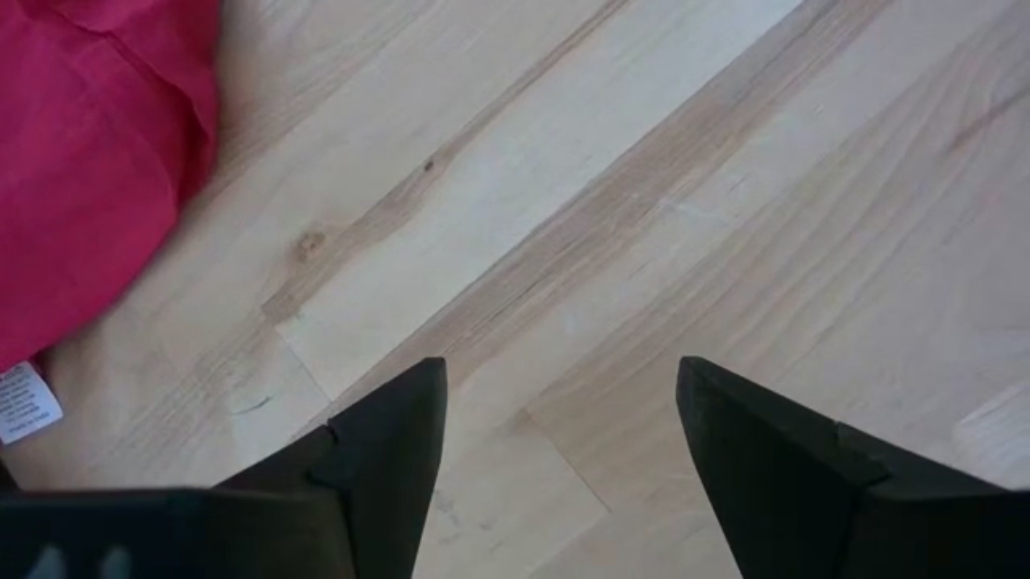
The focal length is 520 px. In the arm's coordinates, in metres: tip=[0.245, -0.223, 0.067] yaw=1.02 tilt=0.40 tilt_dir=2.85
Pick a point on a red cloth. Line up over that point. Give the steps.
Red cloth: at (108, 95)
Where the gripper would land: (572, 354)
Gap right in the image ~ -0.161 m
Gap up in the image ~ 0.091 m
Image right, in the arm's axes = (cos(yaw), sin(yaw)) = (cos(1.02), sin(1.02)) = (0.523, 0.852)
Image up, in the arm's axes = (-sin(yaw), cos(yaw)) = (-0.852, 0.523)
Move = gap right * image right + gap up * image up = -0.161 * (0.523, 0.852) + 0.091 * (-0.852, 0.523) = (-0.162, -0.090) m
New position = tip + move = (0.245, -0.223) + (-0.162, -0.090) = (0.083, -0.313) m
Distance to move = sqrt((-0.162)**2 + (-0.090)**2) = 0.185 m
Lined up before moving (within 0.02 m)? 0.185 >= 0.02, so no
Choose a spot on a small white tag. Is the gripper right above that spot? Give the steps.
Small white tag: at (29, 409)
Where the gripper would land: (572, 354)
Gap right in the image ~ -0.223 m
Gap up in the image ~ -0.024 m
Image right, in the arm's axes = (cos(yaw), sin(yaw)) = (cos(1.02), sin(1.02)) = (0.523, 0.852)
Image up, in the arm's axes = (-sin(yaw), cos(yaw)) = (-0.852, 0.523)
Move = gap right * image right + gap up * image up = -0.223 * (0.523, 0.852) + (-0.024) * (-0.852, 0.523) = (-0.096, -0.203) m
New position = tip + move = (0.245, -0.223) + (-0.096, -0.203) = (0.149, -0.426) m
Distance to move = sqrt((-0.096)**2 + (-0.203)**2) = 0.225 m
Lined up (within 0.02 m)? 0.225 >= 0.02, so no
